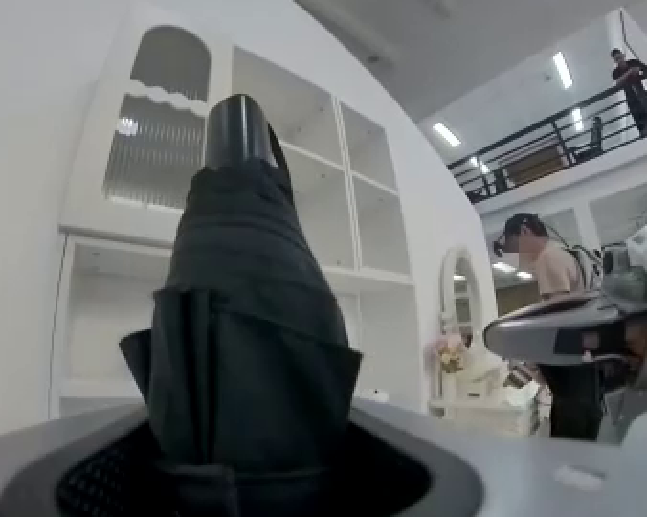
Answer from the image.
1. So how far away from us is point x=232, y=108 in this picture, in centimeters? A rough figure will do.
13
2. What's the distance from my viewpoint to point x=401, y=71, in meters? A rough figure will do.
5.04
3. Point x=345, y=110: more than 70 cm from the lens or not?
yep
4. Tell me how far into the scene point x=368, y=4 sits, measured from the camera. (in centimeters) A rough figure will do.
392
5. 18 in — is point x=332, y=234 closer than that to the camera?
nope
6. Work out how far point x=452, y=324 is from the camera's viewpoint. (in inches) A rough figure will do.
63
